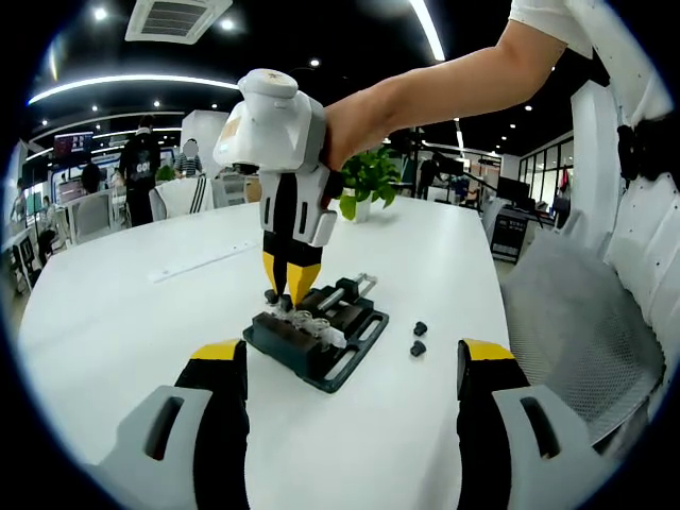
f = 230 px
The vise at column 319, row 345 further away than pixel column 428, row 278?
No.

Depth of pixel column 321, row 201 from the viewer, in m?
Depth: 0.181 m.

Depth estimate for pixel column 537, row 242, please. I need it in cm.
34.3 cm.

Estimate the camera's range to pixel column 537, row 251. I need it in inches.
Looks like 13.0 in.

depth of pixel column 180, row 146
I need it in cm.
The depth is 444.0 cm.

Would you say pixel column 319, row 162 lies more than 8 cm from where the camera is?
Yes.

